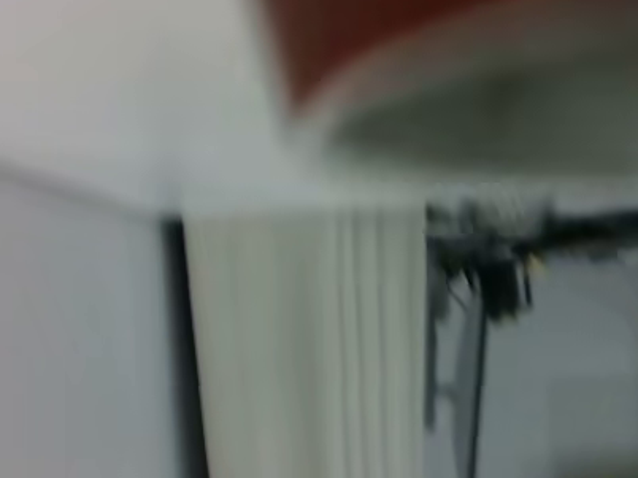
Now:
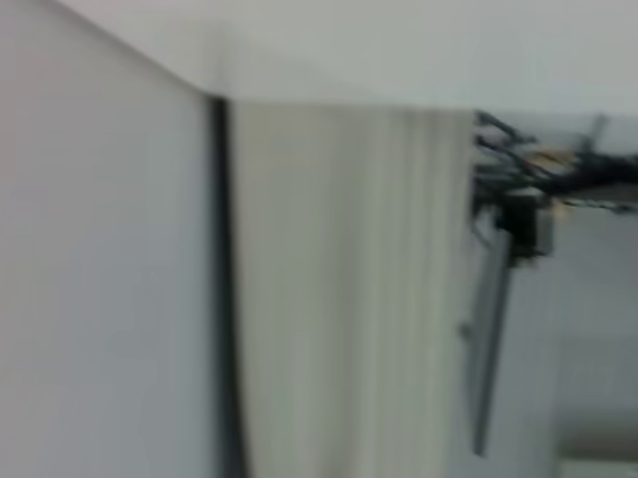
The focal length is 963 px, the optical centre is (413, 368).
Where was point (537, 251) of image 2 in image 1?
[519, 304]
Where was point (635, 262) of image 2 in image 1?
[619, 303]
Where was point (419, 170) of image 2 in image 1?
[369, 263]
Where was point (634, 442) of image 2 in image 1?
out of view
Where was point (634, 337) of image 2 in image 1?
[623, 376]
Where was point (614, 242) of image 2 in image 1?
[597, 284]
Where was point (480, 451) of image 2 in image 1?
out of view
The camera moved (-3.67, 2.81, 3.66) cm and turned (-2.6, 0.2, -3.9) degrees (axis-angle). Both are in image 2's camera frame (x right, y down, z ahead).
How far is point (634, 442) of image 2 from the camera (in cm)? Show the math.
Same point in image 1: out of view, so can't triangulate
Depth ~ 326.4 cm
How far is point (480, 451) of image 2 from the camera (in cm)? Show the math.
Same point in image 1: out of view, so can't triangulate
Depth ~ 164.4 cm
